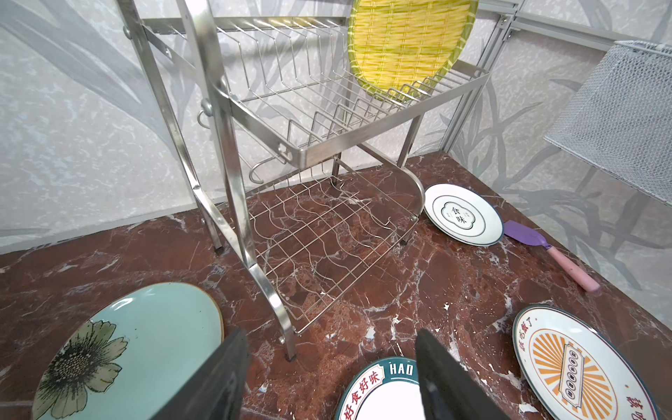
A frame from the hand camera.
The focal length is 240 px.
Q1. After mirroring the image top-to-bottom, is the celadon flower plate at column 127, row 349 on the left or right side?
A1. left

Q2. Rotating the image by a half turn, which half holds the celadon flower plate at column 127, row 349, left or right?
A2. right

